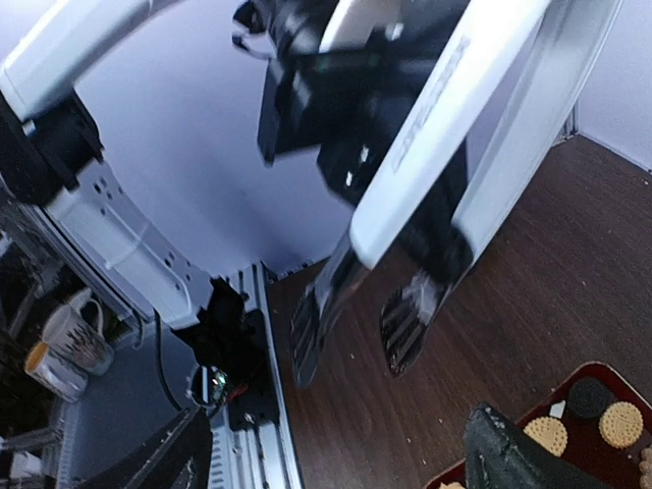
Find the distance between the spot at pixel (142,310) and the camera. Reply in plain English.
Looks like 61.6 cm.

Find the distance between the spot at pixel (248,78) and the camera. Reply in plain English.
Looks like 45.8 cm.

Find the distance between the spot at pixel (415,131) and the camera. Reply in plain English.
Looks like 7.7 cm.

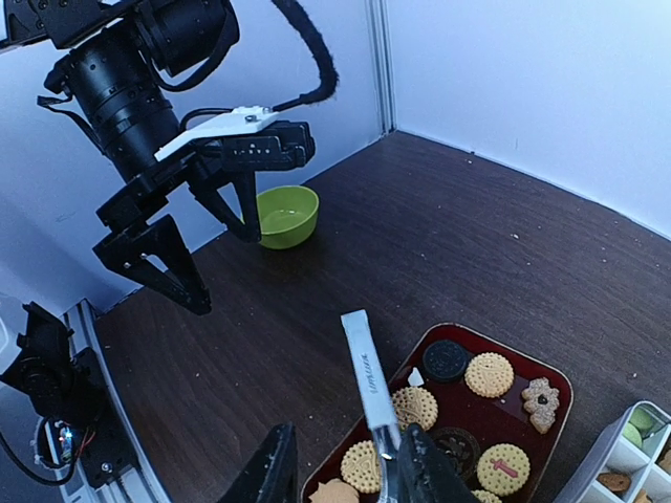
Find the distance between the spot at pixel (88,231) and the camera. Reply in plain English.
Looks like 44.7 cm.

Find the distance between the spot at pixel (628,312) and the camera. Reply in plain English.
Looks like 33.6 cm.

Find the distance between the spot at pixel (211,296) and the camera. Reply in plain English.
Looks like 45.5 cm.

